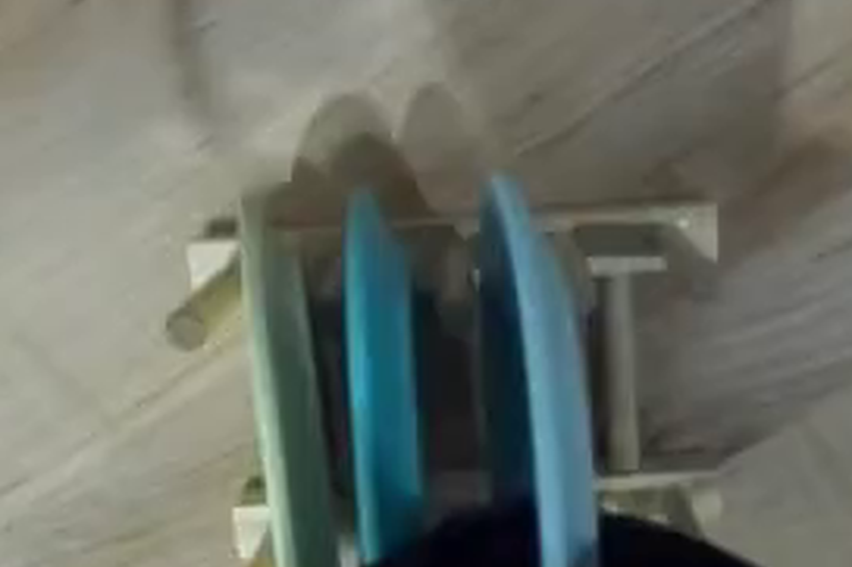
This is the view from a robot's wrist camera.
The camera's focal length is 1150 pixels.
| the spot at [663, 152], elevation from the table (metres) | 0.00 |
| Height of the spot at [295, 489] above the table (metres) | 0.12 |
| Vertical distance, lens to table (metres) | 0.29 |
